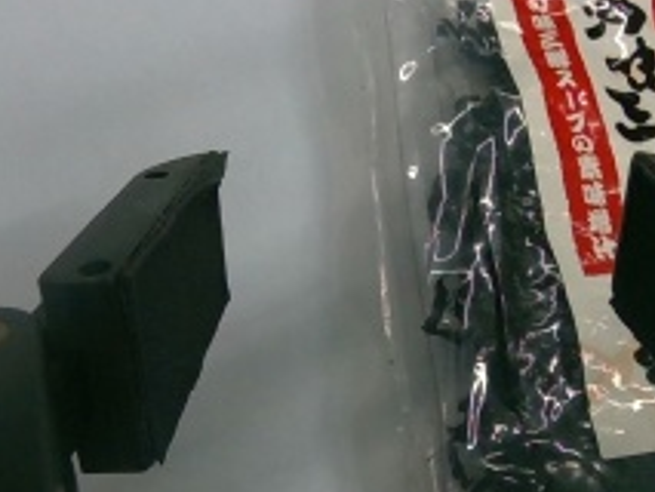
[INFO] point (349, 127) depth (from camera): 0.155 metres.
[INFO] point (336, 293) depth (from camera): 0.144 metres.
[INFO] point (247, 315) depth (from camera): 0.139 metres.
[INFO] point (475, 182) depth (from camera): 0.137 metres.
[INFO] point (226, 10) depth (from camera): 0.157 metres.
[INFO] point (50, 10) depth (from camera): 0.149 metres.
